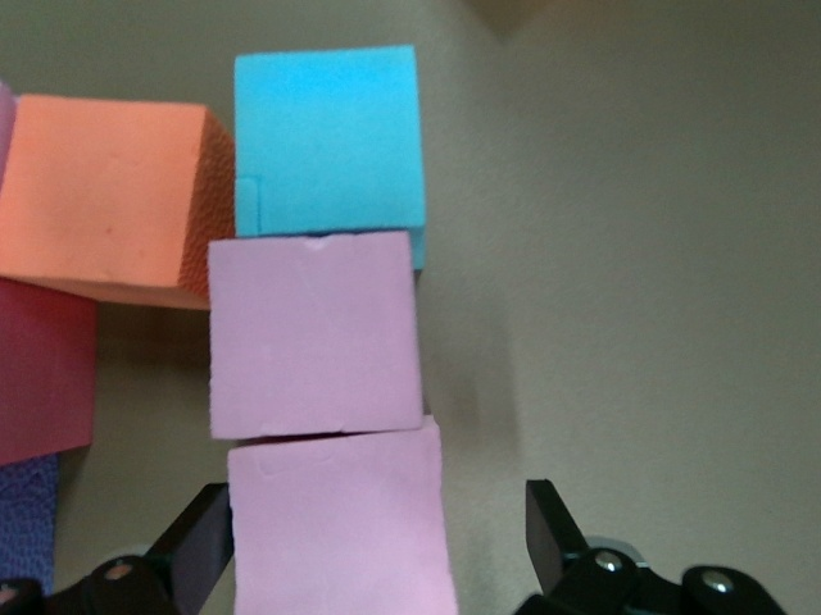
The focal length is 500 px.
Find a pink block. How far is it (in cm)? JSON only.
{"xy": [340, 531], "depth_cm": 13.4}
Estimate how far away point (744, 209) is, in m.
0.214
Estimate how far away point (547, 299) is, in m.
0.208
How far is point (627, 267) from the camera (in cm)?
21.0
